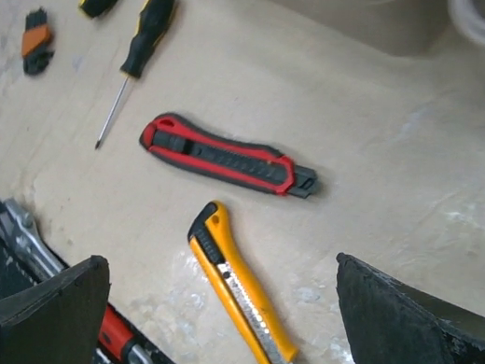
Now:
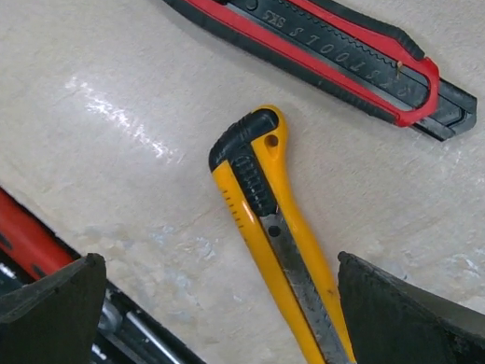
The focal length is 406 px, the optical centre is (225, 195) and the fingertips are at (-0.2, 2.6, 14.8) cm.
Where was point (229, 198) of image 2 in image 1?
[199, 258]
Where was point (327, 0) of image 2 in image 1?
[231, 140]
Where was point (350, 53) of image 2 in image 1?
[247, 163]
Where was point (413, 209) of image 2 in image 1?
[311, 247]
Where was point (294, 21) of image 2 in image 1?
[218, 154]
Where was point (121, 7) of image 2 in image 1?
[144, 168]
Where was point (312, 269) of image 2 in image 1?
[252, 297]
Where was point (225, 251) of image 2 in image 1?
[209, 300]
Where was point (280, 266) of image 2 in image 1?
[234, 300]
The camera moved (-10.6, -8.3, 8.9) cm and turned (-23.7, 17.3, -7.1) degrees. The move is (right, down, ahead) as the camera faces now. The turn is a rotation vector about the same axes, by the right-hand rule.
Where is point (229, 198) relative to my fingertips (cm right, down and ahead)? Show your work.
In image 1: (199, 258)
Lens distortion: small
Corrected for the turn = (199, 258) rotated by (23.7, -17.3, 7.1) degrees = (68, 72)
Disparity in x = 68 - 229 = -161 px
Pixels from centre = 68 - 225 = -157 px
Depth = (focal length * move right - pixels from centre * move ahead) / disparity = (406 * (-10.6) - (-157) * 8.9) / (-161) = (-4303.6 - (-1397.3)) / (-161) = -2906.3 / (-161) = 18.1 cm
Right of the camera = (x - centre x) * depth / focal length = (229 - 225) * 18.1 / 406 = 0.2 cm
Down from the camera = (y - centre y) * depth / focal length = (198 - 195) * 18.1 / 406 = 0.1 cm
From the fingertips = (right, down, depth) - fingertips = (0.2, 0.1, 18.1) - (-0.2, 2.6, 14.8) = (0.4, -2.5, 3.3) cm
If I closed now, would that point be between the fingertips? no
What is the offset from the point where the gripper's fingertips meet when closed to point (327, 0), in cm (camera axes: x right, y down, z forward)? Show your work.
In image 1: (231, 140)
Lens distortion: small
Corrected for the turn = (231, 140) rotated by (23.7, -17.3, 7.1) degrees = (114, -68)
Disparity in x = 114 - 327 = -213 px
Pixels from centre = 114 - 225 = -111 px
Depth = (focal length * move right - pixels from centre * move ahead) / disparity = (406 * (-10.6) - (-111) * 8.9) / (-213) = (-4303.6 - (-987.9)) / (-213) = -3315.7 / (-213) = 15.6 cm
Right of the camera = (x - centre x) * depth / focal length = (327 - 225) * 15.6 / 406 = 3.9 cm
Down from the camera = (y - centre y) * depth / focal length = (0 - 195) * 15.6 / 406 = -7.5 cm
From the fingertips = (right, down, depth) - fingertips = (3.9, -7.5, 15.6) - (-0.2, 2.6, 14.8) = (4.1, -10.1, 0.8) cm
If I closed now, would that point be between the fingertips? no
